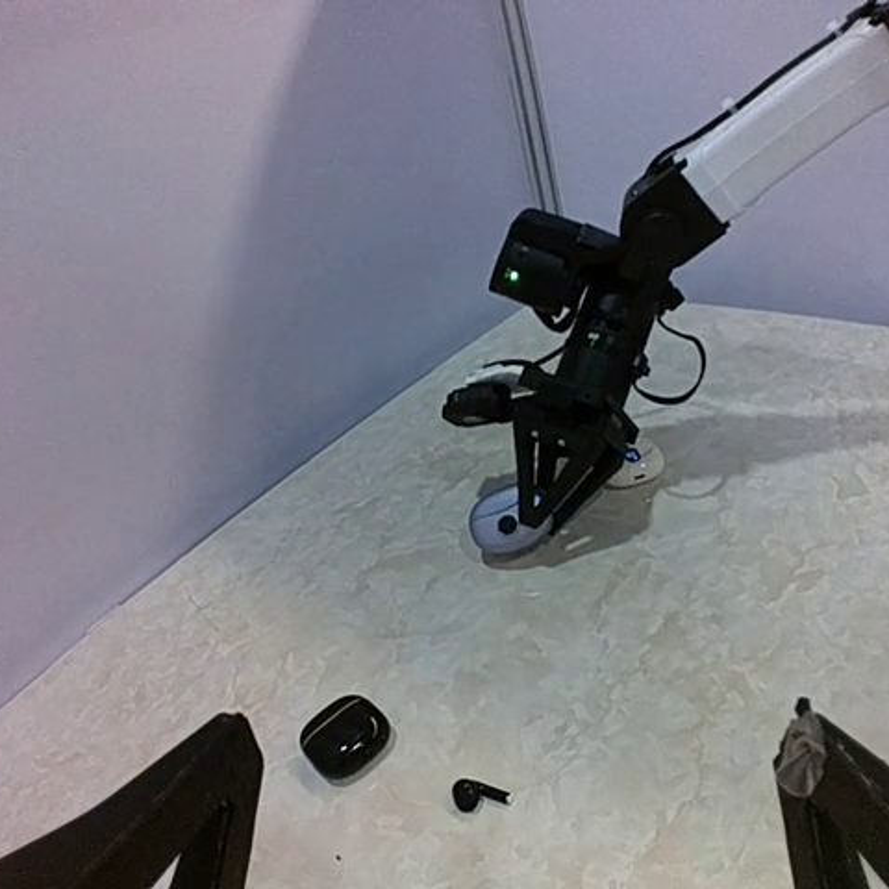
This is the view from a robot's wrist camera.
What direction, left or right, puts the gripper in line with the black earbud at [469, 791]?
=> Left
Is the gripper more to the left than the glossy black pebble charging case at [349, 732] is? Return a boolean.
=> False
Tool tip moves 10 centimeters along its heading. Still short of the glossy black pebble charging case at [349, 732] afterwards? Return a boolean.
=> True
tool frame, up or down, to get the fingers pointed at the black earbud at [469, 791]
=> Down
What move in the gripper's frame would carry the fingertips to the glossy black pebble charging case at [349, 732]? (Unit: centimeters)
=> Left 9.9 centimeters / down 21.2 centimeters / forward 16.8 centimeters
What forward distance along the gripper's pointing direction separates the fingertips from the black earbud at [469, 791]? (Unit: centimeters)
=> ~13.2 centimeters
